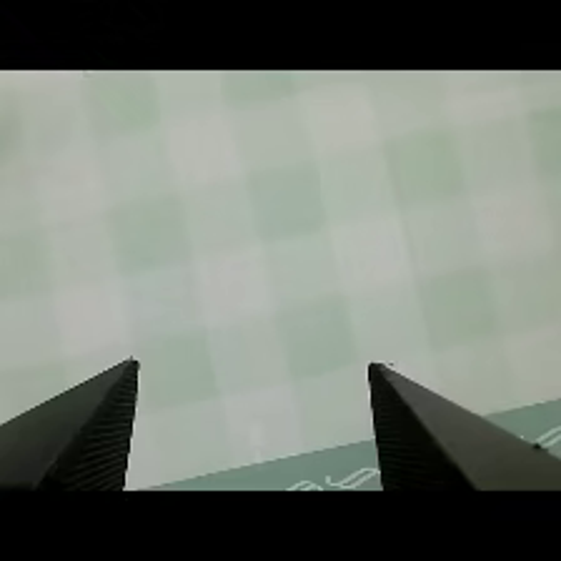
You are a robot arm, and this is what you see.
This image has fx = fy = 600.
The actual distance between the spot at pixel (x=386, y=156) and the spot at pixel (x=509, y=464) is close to 269 millimetres.
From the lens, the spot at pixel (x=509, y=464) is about 78 millimetres away.
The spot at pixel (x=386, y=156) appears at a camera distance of 326 millimetres.
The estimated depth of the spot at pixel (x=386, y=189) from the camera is 325 millimetres.
